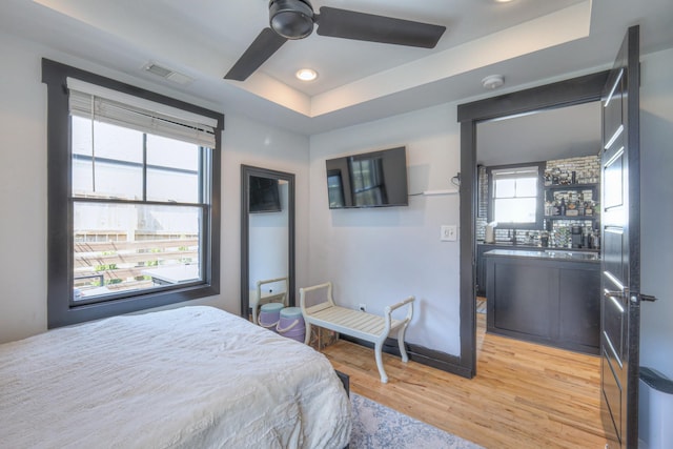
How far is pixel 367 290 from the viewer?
309 cm

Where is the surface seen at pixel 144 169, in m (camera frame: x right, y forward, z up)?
(-1.45, 2.25, 0.41)

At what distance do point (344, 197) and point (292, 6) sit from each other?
6.38 ft

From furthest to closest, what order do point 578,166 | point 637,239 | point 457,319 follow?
point 578,166 > point 457,319 > point 637,239

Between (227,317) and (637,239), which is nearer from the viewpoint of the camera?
(637,239)

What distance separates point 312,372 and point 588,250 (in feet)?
15.3

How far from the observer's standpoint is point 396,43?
155cm

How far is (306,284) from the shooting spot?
3.51m

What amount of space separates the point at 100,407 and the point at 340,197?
7.97 ft

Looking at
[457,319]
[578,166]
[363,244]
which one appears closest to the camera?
[457,319]

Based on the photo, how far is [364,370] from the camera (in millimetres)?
2584

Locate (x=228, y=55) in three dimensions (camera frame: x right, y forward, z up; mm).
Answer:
(-769, 2121, 1207)

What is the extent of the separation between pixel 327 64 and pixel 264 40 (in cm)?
86

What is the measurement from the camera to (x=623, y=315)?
135cm

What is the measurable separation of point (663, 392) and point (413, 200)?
189 cm

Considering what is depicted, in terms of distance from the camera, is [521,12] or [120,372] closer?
[120,372]

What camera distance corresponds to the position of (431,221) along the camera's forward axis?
105 inches

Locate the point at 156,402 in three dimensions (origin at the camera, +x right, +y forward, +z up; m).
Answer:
(-0.66, 1.09, -0.65)

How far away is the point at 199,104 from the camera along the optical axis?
2.50m

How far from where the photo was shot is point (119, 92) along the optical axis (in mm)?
2029

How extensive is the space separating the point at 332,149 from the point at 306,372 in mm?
2481

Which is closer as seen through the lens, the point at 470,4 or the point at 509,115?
the point at 470,4

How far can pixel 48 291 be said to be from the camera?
1799 mm
